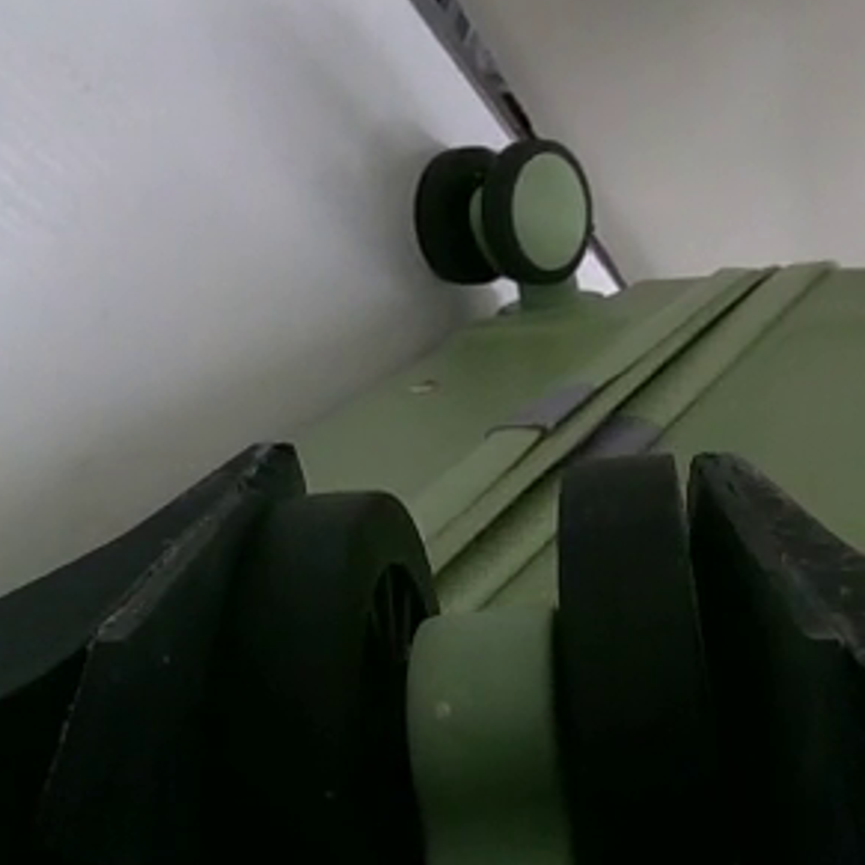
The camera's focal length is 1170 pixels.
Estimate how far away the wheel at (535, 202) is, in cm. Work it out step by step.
Real size ≈ 5.2 cm
Edge pixels: (535, 141), (535, 283)
Size in pixels = 283 − 141 = 142 px
Distance from the camera = focal length × real size ÷ size in pixels = 1170 × 5.2 ÷ 142 = 42.8 cm
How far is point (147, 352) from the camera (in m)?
0.327
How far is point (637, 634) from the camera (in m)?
0.101
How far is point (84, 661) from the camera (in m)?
0.082
